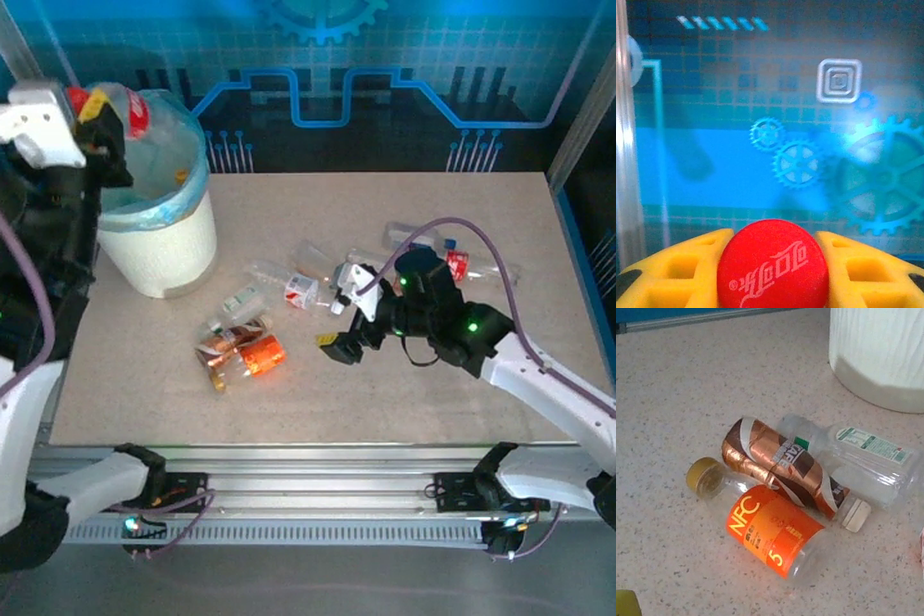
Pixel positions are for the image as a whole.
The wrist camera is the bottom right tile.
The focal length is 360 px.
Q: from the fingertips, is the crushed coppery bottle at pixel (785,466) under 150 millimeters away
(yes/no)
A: no
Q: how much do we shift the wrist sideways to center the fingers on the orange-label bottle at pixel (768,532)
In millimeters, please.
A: 41 left
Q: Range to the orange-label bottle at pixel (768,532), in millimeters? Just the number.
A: 311
